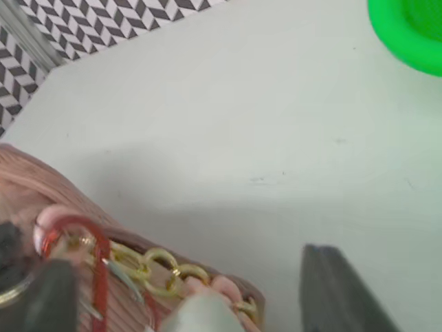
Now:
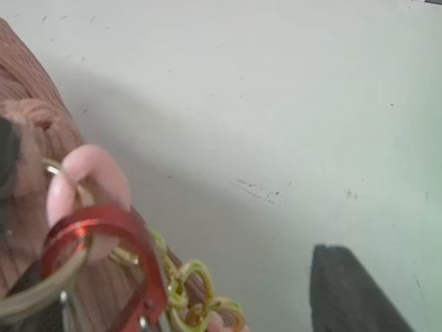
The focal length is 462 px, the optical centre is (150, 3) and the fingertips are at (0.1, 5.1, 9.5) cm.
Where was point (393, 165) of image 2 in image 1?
[368, 99]
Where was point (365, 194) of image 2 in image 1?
[352, 136]
